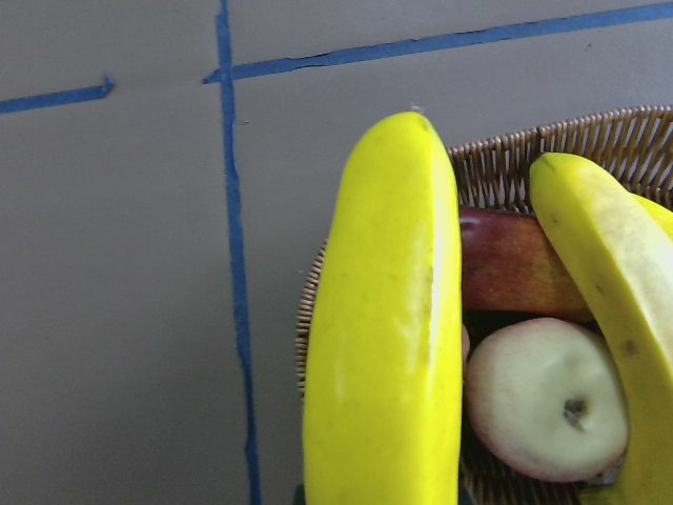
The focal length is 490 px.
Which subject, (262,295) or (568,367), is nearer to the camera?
(568,367)

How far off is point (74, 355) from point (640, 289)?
345 millimetres

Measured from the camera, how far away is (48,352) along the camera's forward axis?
1.124ft

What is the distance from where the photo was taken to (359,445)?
0.129 metres

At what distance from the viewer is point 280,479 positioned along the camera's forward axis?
1.029 ft

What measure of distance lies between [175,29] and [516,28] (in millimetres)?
238

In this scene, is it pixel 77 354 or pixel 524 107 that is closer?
pixel 524 107

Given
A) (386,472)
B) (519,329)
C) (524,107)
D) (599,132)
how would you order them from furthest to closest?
(524,107) > (599,132) > (519,329) > (386,472)

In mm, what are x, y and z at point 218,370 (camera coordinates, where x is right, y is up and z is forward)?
(-80, -80, 325)

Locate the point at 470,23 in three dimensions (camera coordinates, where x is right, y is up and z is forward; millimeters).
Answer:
(89, 152, 325)

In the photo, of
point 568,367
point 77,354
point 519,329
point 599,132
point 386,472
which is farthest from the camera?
point 77,354

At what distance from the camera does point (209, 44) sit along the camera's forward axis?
1.139 ft

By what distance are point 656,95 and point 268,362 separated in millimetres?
302

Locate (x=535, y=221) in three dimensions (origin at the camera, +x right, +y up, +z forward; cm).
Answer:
(10.2, 1.5, 25.1)

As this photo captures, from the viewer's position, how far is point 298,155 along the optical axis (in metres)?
0.332

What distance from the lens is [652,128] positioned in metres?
0.268

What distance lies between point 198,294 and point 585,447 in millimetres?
243

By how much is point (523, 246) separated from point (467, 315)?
4.9 centimetres

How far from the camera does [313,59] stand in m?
0.336

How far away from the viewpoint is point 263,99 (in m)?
0.338

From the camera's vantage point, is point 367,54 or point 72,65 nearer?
point 367,54

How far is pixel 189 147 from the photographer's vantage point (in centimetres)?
34.2

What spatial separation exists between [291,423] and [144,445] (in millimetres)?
103
